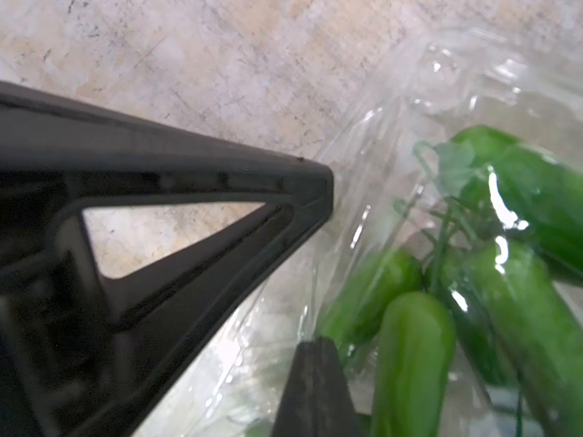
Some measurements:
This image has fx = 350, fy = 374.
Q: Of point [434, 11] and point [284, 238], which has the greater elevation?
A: point [284, 238]
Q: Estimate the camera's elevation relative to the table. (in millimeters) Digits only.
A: 144
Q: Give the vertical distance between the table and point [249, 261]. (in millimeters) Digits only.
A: 51
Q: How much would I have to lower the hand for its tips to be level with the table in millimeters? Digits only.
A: 46
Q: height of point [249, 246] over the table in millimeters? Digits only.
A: 51
